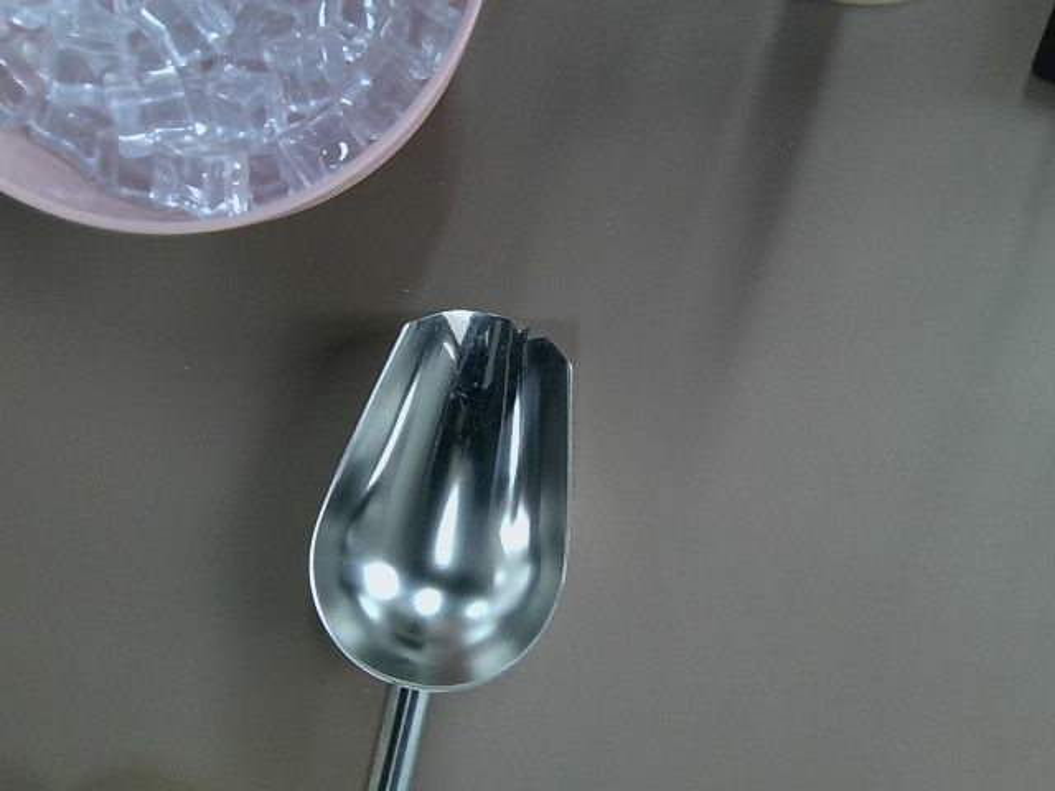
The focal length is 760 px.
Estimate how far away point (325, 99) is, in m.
0.256
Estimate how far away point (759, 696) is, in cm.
33.4
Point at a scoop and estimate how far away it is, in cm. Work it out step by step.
Position in the image: (440, 539)
Opposite edges: (321, 508), (556, 600)
Size in pixels = √((556 − 321)² + (600 − 508)²) = 252 px
Physical size ≈ 9.6 cm
Distance = focal length × physical size ÷ size in pixels = 760 × 9.6 ÷ 252 = 29.0 cm
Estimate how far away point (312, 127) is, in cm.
25.3
